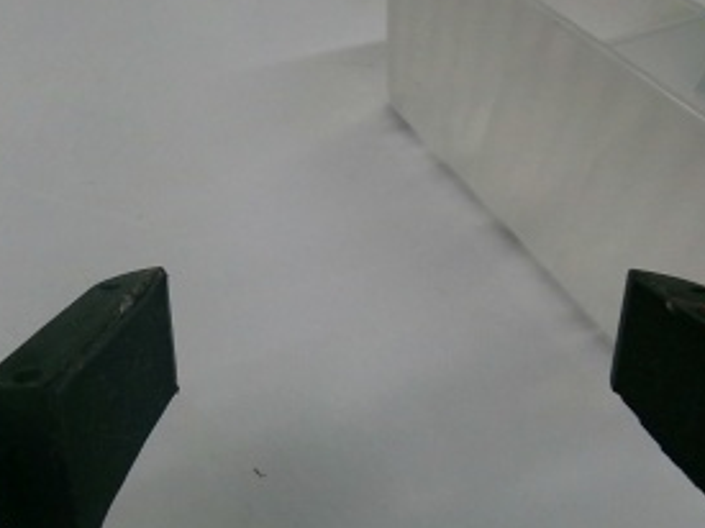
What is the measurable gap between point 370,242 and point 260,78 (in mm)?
128

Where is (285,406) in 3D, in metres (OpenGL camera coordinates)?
(-0.022, -0.047, -0.182)

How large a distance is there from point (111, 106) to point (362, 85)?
0.425 feet

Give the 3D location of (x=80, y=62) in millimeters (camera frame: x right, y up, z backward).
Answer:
(-149, 110, -300)

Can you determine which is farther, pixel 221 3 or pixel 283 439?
pixel 221 3

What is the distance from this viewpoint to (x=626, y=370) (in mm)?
97

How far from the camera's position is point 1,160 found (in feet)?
0.82

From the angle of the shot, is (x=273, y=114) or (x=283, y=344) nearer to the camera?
(x=283, y=344)

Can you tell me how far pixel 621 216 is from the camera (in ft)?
0.56

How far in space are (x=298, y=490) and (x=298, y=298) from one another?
70 millimetres

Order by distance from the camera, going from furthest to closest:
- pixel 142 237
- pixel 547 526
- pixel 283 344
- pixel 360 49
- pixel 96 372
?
pixel 360 49 → pixel 142 237 → pixel 283 344 → pixel 547 526 → pixel 96 372

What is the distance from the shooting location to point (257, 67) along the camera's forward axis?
1.000 ft

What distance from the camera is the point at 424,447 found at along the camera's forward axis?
0.579 feet

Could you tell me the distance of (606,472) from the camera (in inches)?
6.86

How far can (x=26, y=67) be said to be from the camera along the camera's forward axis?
0.29 m

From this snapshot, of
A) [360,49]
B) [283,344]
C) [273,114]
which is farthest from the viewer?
[360,49]

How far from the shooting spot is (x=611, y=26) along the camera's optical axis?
25.6 centimetres

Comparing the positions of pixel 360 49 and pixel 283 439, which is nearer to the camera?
pixel 283 439

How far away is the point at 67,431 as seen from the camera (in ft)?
0.21

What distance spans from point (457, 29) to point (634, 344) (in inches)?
5.99

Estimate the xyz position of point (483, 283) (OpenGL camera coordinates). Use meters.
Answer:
(0.051, -0.008, -0.219)

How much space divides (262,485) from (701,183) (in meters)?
0.15

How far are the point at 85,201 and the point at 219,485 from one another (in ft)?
0.45
